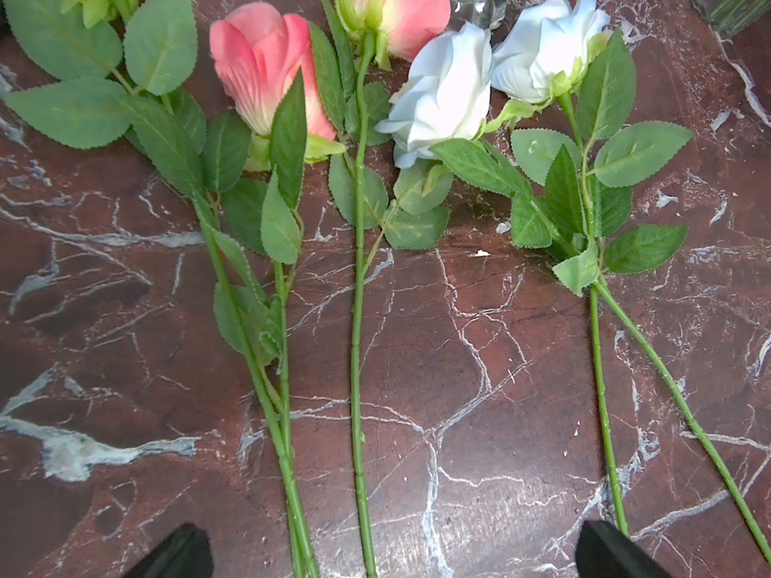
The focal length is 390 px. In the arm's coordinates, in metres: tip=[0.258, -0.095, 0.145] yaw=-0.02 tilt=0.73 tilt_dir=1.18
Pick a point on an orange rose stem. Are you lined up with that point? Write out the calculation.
Orange rose stem: pixel (368, 41)
Going straight down, the gripper lands at: (321, 459)
Error right in the image ~ 0.017 m
Error up in the image ~ 0.235 m
Image right, in the arm's axes = (cos(yaw), sin(yaw)) = (cos(-0.02), sin(-0.02)) = (1.000, -0.020)
Image up, in the arm's axes = (-sin(yaw), cos(yaw)) = (0.020, 1.000)
Move = error right * image right + error up * image up = 0.017 * (1.000, -0.020) + 0.235 * (0.020, 1.000) = (0.022, 0.235) m
Target = tip + move = (0.258, -0.095) + (0.022, 0.235) = (0.280, 0.140) m
Length of the move = sqrt(0.022**2 + 0.235**2) = 0.236 m
Lined up (within 0.02 m)? 0.236 >= 0.02, so no
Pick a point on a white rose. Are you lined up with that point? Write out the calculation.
White rose: pixel (438, 109)
Going straight down, the gripper lands at: (321, 459)
Error right in the image ~ 0.049 m
Error up in the image ~ 0.172 m
Image right, in the arm's axes = (cos(yaw), sin(yaw)) = (cos(-0.02), sin(-0.02)) = (1.000, -0.020)
Image up, in the arm's axes = (-sin(yaw), cos(yaw)) = (0.020, 1.000)
Move = error right * image right + error up * image up = 0.049 * (1.000, -0.020) + 0.172 * (0.020, 1.000) = (0.052, 0.171) m
Target = tip + move = (0.258, -0.095) + (0.052, 0.171) = (0.310, 0.076) m
Length of the move = sqrt(0.052**2 + 0.171**2) = 0.179 m
Lined up (within 0.02 m)? 0.179 >= 0.02, so no
